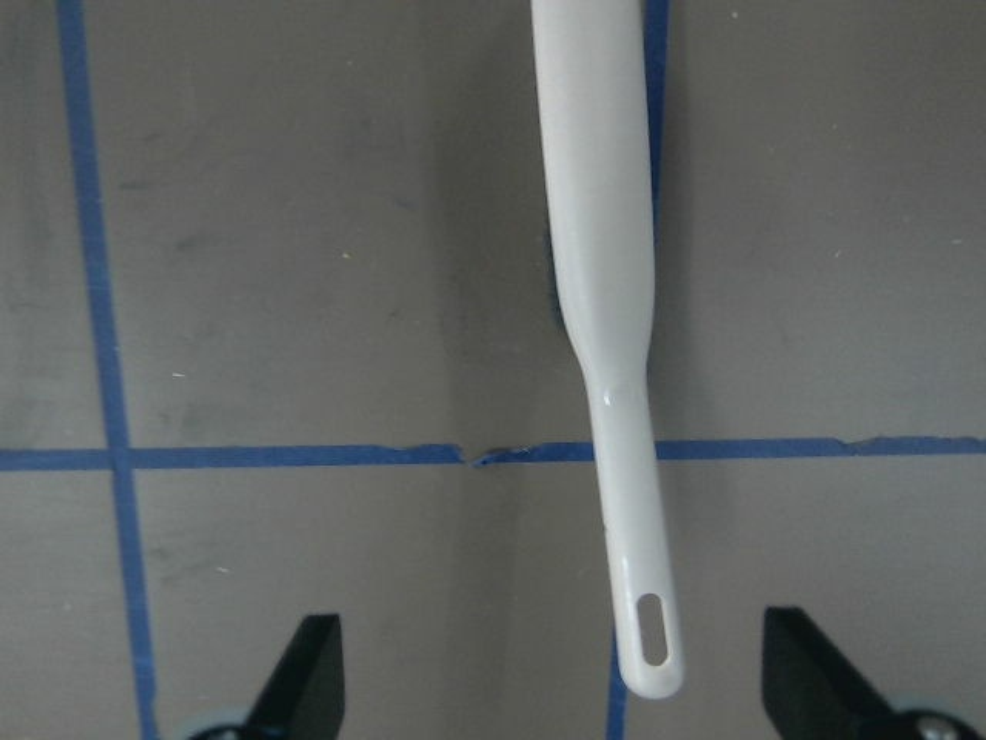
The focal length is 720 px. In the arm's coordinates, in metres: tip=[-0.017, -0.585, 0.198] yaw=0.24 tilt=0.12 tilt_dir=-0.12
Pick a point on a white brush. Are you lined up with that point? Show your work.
White brush: at (587, 39)
Where the gripper would land: (482, 440)
Error right in the picture ≈ 0.036 m
Error up in the picture ≈ 0.160 m
Picture right, in the arm's axes = (cos(yaw), sin(yaw)) = (cos(0.24), sin(0.24)) = (0.971, 0.238)
Picture up, in the arm's axes = (-sin(yaw), cos(yaw)) = (-0.238, 0.971)
Move = error right * picture right + error up * picture up = 0.036 * (0.971, 0.238) + 0.160 * (-0.238, 0.971) = (-0.003, 0.164) m
New position = tip + move = (-0.017, -0.585) + (-0.003, 0.164) = (-0.020, -0.421) m
Distance to move = sqrt((-0.003)^2 + 0.164^2) = 0.164 m
Lined up (within 0.02 m)? 0.164 >= 0.02, so no
